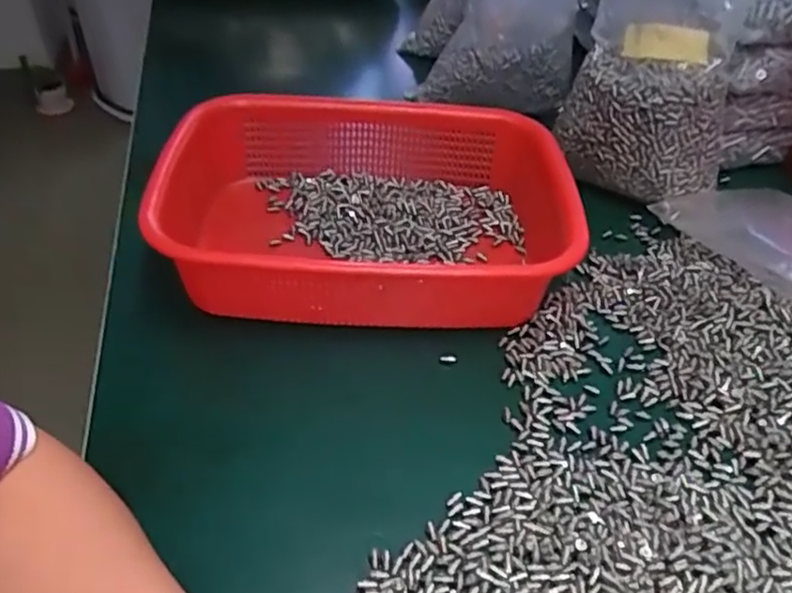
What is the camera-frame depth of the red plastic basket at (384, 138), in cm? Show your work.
Opposite edges: (140, 200), (587, 225)
Actual size parallel to the image plane ≈ 32.8 cm
Apparent size = √((587 - 140)² + (225 - 200)²) = 448 px
Focal length ≈ 660 px
Distance from the camera = focal length · actual size / apparent size = 660 · 32.8 / 448 = 48.3 cm
